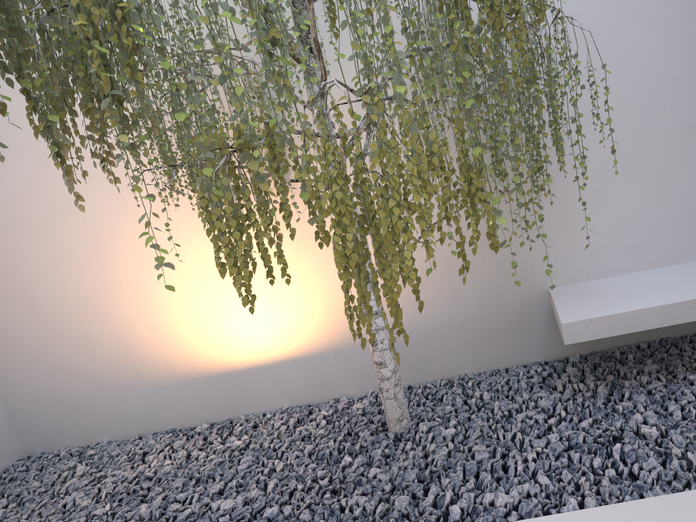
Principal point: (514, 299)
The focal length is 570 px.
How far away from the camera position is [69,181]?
5.27 feet

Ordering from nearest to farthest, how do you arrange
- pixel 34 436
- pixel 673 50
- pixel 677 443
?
pixel 677 443
pixel 673 50
pixel 34 436

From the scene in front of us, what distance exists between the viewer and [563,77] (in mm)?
2914

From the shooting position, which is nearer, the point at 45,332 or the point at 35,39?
the point at 35,39

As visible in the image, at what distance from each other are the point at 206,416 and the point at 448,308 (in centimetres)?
156

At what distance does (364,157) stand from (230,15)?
1.63 feet

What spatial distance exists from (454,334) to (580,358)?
2.37 feet

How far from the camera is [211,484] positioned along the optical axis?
2.58 m

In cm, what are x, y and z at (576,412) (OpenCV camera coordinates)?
(32, 51, 258)

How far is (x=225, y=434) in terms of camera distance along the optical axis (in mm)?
3099

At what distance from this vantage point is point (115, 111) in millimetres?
1503

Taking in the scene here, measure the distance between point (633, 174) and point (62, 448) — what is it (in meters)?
3.60

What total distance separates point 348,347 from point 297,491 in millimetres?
1033

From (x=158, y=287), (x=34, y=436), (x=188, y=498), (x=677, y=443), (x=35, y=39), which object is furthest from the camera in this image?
(x=34, y=436)

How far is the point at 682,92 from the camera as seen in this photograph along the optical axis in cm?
294

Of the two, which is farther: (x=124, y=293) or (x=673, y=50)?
(x=124, y=293)

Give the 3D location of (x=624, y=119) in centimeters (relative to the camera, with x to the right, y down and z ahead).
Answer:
(59, -93, 297)

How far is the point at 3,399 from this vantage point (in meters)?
3.29

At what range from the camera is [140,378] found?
10.7ft

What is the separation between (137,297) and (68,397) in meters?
0.76

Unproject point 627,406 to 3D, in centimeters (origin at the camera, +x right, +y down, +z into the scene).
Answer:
(53, 47, 254)

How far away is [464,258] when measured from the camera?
1.73 meters
